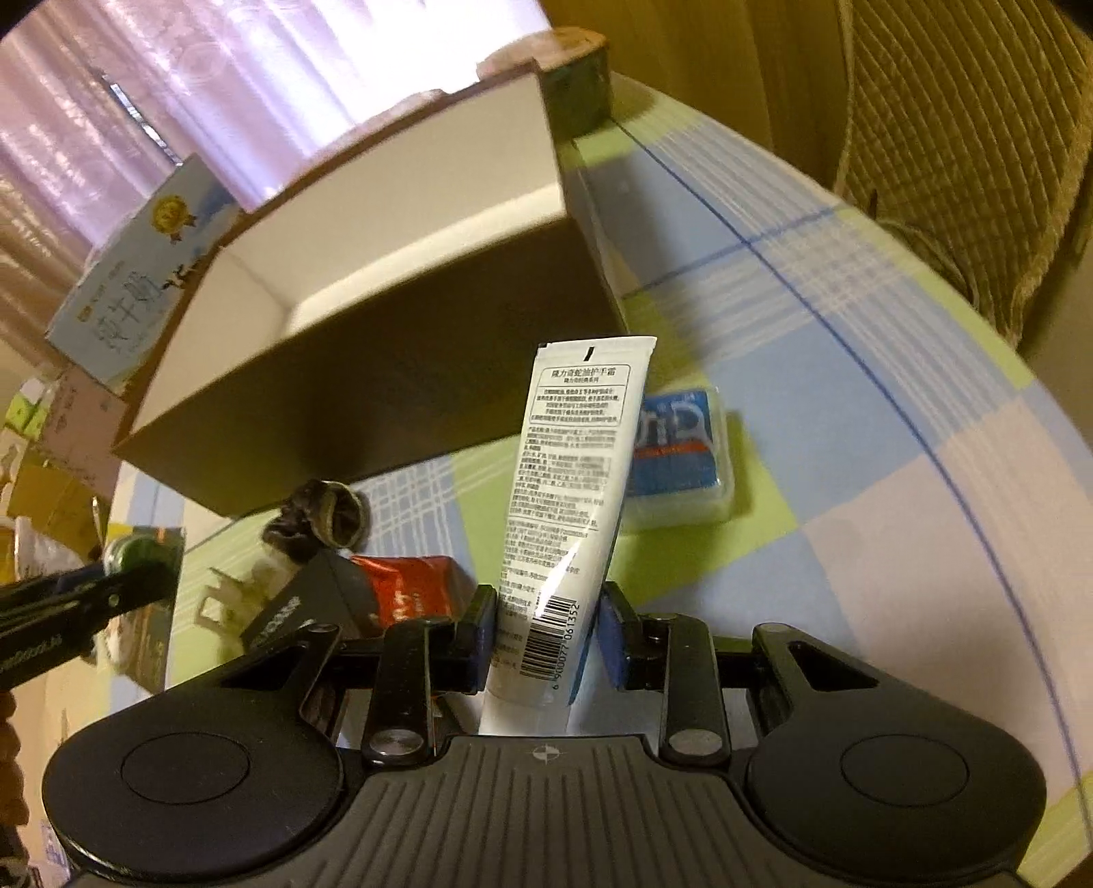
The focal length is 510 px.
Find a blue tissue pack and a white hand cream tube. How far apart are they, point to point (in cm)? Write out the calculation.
Blue tissue pack: at (677, 455), depth ≈ 20.5 cm
White hand cream tube: at (571, 492), depth ≈ 13.7 cm
Gap across the image ≈ 4.9 cm
Depth gap = 20.5 - 13.7 = 6.8 cm
Straight-line distance = √(gap across the image² + depth gap²) = √(4.9² + 6.8²) = 8.4 cm
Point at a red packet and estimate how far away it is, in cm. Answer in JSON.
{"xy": [410, 598], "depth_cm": 21.3}
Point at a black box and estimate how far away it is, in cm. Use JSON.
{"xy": [308, 605], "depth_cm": 22.4}
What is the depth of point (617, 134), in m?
0.40
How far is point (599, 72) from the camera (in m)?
0.36
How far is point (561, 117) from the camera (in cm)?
39.2
